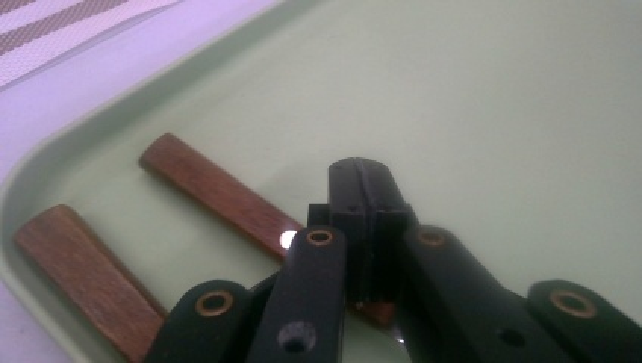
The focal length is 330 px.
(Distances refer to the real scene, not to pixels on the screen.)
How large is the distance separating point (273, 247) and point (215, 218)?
0.025 meters

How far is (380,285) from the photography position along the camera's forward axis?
3.26 inches

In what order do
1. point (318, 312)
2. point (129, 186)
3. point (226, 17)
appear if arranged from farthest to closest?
point (226, 17) > point (129, 186) > point (318, 312)

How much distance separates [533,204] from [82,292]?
0.173 meters

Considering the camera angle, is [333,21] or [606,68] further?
[606,68]

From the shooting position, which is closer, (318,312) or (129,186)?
(318,312)

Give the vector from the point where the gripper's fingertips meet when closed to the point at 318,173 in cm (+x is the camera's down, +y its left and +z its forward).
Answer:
(-0.5, 1.1, 2.2)

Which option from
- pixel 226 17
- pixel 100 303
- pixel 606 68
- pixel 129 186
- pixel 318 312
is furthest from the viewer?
pixel 606 68

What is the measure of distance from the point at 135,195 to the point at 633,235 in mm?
213

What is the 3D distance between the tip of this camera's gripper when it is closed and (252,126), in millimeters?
53

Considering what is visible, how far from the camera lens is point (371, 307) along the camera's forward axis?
0.090 meters

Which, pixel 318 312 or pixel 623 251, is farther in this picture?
pixel 623 251

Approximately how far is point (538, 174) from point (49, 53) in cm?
22.5

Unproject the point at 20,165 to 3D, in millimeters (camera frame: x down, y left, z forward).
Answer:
(-5, 95, 103)

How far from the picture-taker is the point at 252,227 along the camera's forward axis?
0.110m

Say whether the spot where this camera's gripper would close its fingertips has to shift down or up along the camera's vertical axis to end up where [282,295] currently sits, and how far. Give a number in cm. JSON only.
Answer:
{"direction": "down", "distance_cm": 1.8}

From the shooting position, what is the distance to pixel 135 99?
0.124 meters

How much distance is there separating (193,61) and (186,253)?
0.079m

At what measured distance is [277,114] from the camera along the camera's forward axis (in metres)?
0.142

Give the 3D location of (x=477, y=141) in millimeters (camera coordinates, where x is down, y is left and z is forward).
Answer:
(-19, -75, 156)

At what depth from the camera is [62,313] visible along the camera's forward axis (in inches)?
3.55

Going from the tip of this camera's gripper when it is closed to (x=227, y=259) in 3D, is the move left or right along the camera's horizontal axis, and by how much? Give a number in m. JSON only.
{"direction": "left", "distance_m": 0.042}

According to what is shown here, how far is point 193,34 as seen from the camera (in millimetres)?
158

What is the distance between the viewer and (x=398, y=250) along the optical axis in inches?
3.00

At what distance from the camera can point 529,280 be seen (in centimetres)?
13.1

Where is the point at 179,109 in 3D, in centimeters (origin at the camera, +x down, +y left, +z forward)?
(-2.9, 5.8, 13.4)

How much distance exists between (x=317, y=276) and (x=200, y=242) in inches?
2.57
